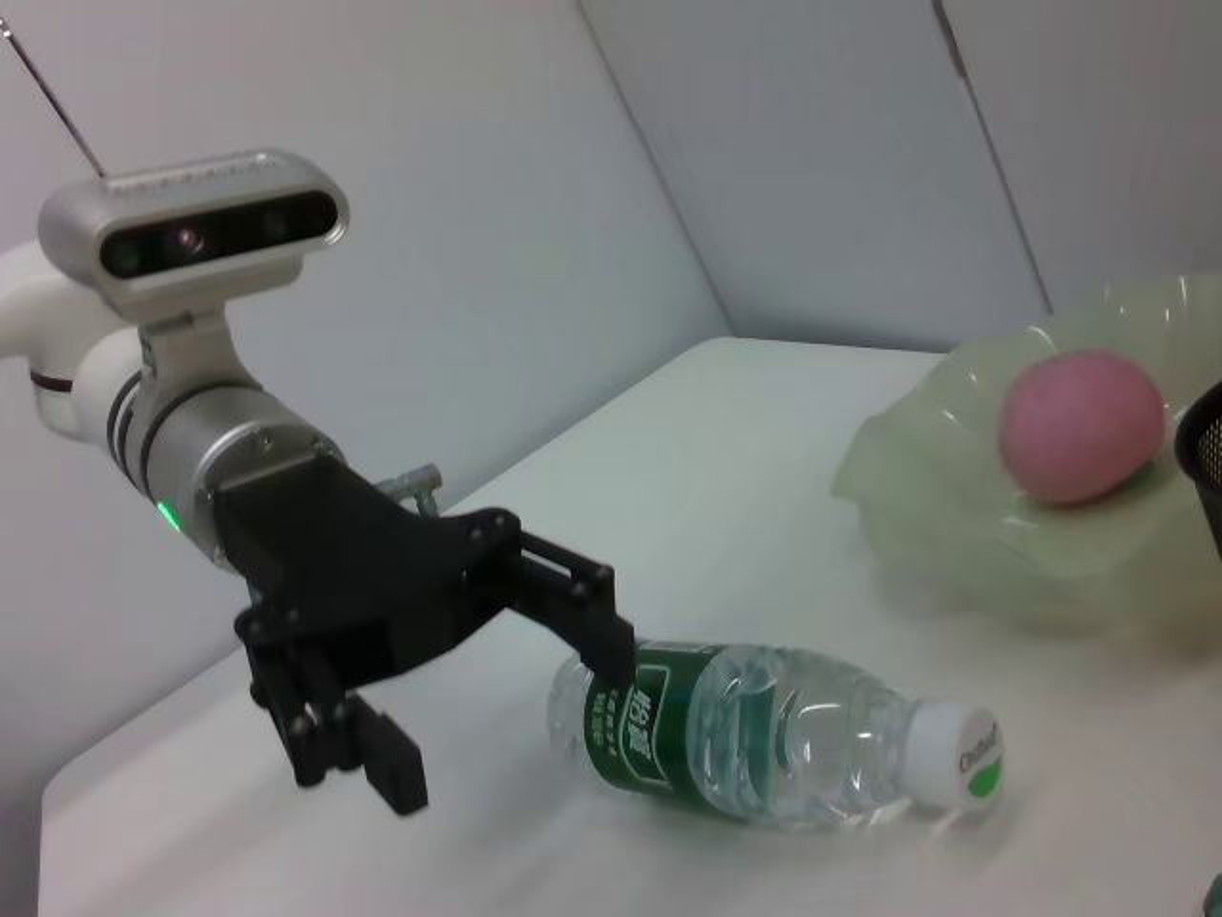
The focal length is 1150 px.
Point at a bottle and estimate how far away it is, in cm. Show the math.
Pixel: (783, 734)
Edges: (769, 825), (781, 647)
Size in pixels = sqrt((781 - 769)^2 + (825 - 647)^2) = 178 px
True size: about 6.0 cm
Depth = focal length * true size / size in pixels = 1150 * 6.0 / 178 = 38.8 cm
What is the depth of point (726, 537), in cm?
63.8
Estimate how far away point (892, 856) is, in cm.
38.1
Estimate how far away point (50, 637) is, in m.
0.802
